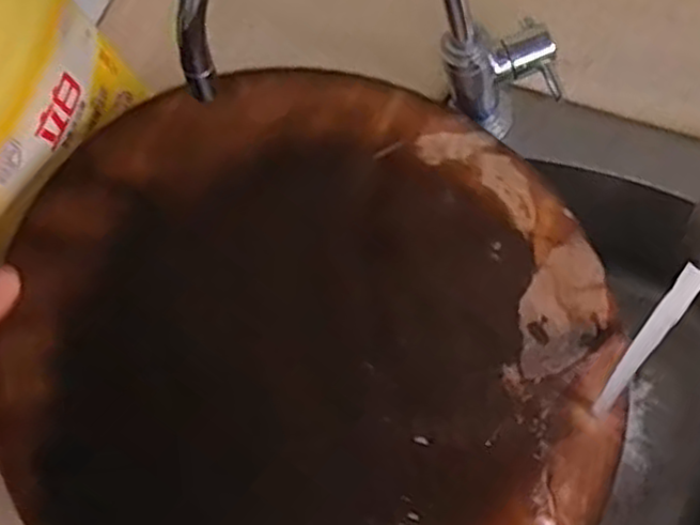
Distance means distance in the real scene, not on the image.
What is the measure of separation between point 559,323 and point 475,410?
0.278 feet

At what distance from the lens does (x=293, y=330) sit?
48.1 centimetres

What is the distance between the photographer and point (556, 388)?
496 mm

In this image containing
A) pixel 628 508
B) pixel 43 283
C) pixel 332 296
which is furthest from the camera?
pixel 628 508

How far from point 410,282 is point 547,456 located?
14.0 cm

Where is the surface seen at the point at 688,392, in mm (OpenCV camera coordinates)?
(290, 111, 636)

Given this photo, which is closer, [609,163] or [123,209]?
[123,209]

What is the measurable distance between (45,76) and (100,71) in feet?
0.166

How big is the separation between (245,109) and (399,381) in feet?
0.622

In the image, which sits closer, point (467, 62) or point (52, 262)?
point (52, 262)

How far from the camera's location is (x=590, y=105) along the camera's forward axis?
0.581 m

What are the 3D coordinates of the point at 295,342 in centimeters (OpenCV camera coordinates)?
(-3.1, 4.9, 48.2)

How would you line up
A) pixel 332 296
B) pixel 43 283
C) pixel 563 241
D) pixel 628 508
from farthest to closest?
pixel 628 508, pixel 563 241, pixel 332 296, pixel 43 283

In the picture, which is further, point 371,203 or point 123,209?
point 371,203

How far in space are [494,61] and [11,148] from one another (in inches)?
11.54

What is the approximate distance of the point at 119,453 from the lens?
17.23 inches

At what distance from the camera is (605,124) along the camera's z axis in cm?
57.5

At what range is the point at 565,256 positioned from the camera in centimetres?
53.6

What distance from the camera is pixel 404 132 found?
0.535 m

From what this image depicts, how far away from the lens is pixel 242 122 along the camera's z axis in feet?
1.629

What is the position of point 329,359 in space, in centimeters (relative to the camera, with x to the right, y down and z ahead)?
(-1.1, 6.0, 48.8)

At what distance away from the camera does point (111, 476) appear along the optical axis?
0.435 metres

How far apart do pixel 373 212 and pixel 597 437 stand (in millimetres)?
204
